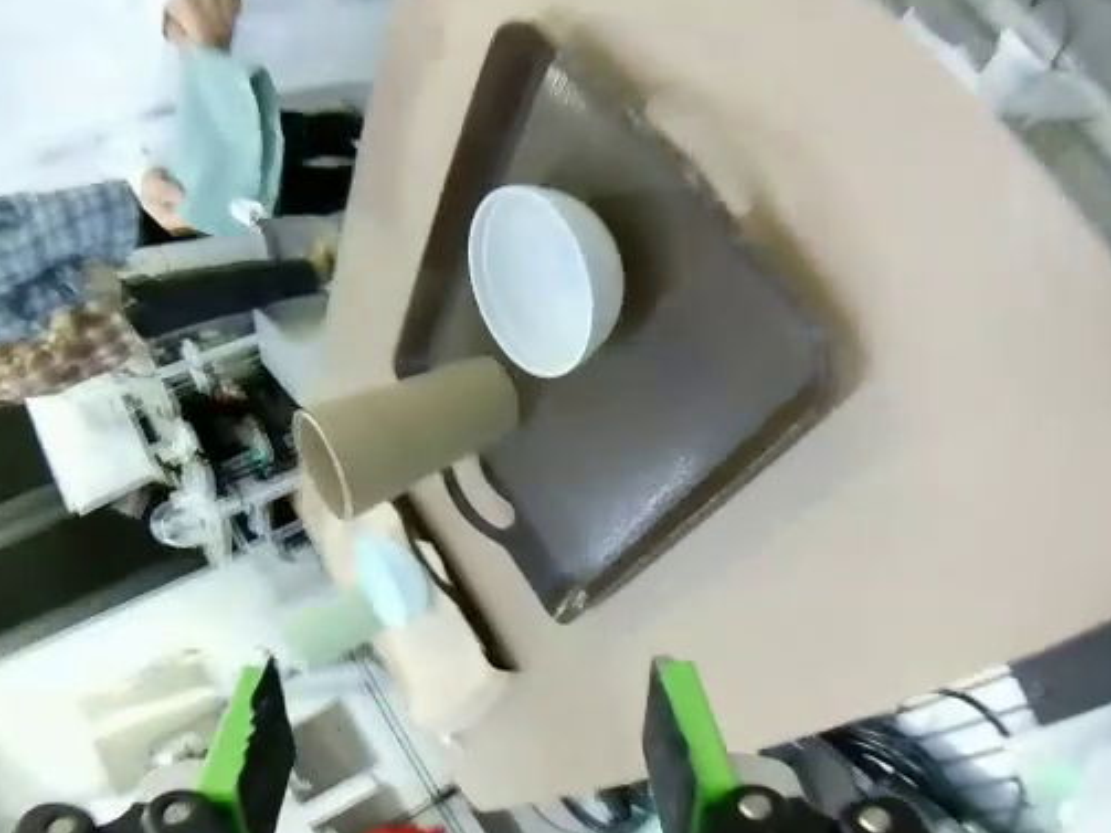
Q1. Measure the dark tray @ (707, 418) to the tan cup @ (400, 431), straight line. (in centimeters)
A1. approximately 21.3 cm

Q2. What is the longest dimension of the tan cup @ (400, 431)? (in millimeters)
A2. approximately 177 mm

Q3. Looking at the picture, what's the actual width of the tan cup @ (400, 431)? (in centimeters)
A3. approximately 7.2 cm

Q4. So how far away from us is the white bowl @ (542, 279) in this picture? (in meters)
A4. approximately 0.500 m

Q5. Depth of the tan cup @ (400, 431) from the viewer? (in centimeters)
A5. approximately 56.0 cm

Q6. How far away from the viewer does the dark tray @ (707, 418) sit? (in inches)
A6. approximately 17.9 in

